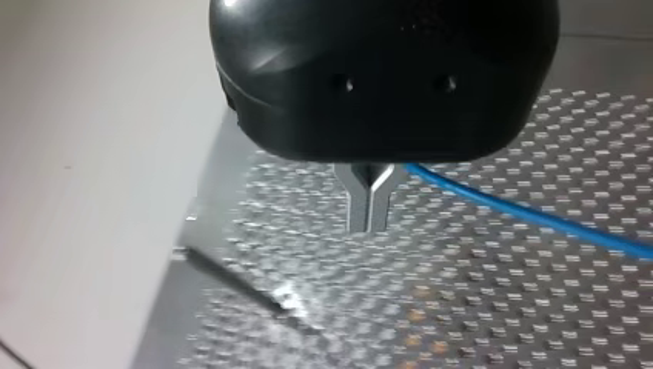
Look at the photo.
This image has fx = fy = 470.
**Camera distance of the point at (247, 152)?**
Seen from the camera, the point at (247, 152) lies at a depth of 47.7 centimeters.

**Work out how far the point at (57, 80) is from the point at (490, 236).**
distance from the point at (57, 80) to the point at (490, 236) is roughly 54.8 centimeters

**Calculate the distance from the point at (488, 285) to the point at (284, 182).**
The Euclidean distance from the point at (488, 285) to the point at (284, 182) measures 20.7 centimeters.

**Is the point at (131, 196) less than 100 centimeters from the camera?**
Yes.

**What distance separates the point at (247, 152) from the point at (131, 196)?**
The point at (131, 196) lies at a distance from the point at (247, 152) of about 13.0 centimeters.

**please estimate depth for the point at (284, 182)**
The range from the camera to the point at (284, 182) is 45.4 centimeters.

